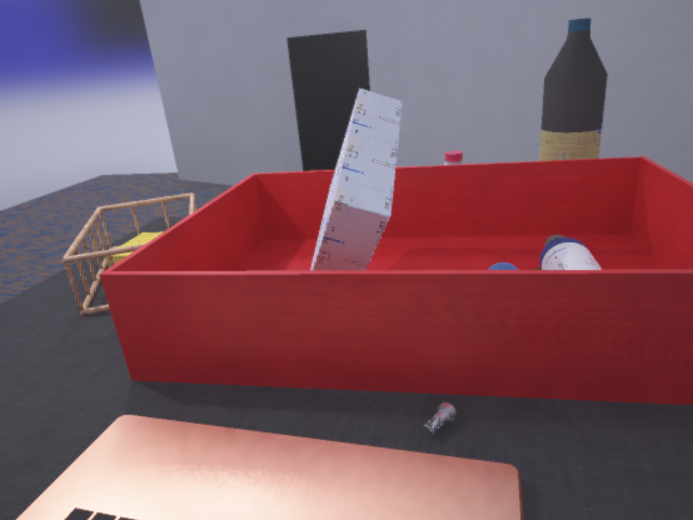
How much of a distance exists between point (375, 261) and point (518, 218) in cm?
23.8

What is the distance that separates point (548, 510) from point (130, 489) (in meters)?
0.293

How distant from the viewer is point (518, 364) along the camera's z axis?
416 millimetres

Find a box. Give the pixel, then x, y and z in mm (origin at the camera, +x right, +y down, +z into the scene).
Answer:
[360, 186], at (14, -70, 469)

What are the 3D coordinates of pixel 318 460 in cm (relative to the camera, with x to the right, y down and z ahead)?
(-2.1, 15.0, 36.8)

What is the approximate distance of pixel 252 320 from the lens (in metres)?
0.449

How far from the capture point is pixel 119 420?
43.2cm

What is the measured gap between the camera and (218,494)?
0.348m

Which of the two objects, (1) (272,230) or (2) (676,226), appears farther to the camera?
(1) (272,230)

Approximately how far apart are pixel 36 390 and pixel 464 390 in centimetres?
42.7

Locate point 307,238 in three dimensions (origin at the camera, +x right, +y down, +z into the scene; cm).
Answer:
(-6.7, -3.8, 84.2)

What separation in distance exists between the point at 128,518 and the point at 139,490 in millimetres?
24

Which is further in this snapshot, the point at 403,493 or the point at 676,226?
the point at 676,226

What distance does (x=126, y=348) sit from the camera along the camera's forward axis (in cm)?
49.1

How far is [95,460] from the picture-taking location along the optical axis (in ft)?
1.279

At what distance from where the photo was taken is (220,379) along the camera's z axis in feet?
1.589

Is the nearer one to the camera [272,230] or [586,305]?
[586,305]

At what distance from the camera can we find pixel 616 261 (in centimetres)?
65.3

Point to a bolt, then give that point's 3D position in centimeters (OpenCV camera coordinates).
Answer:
(439, 419), at (7.6, 12.9, 39.7)
